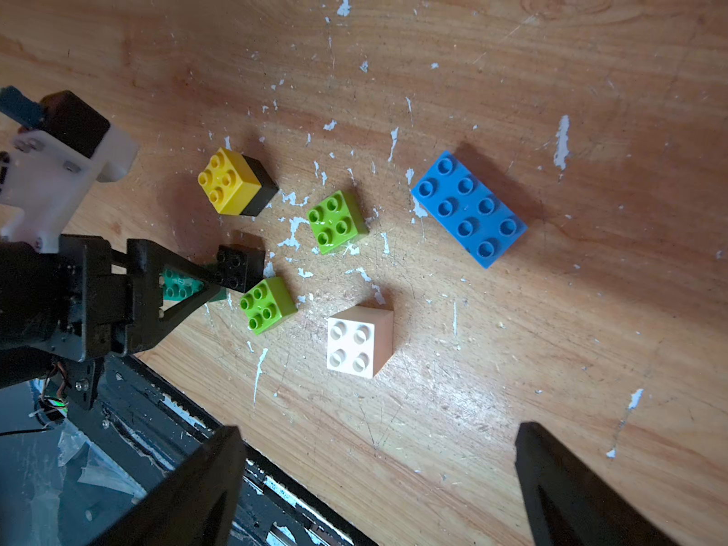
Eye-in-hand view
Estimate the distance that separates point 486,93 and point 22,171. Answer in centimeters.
Around 27.1 centimeters.

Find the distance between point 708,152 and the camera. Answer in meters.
Around 0.143 meters.

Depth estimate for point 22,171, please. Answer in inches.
Around 7.1 inches.

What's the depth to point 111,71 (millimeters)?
Around 328 millimeters.

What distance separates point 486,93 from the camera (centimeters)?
Around 18.3 centimeters.

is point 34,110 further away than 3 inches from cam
Yes.

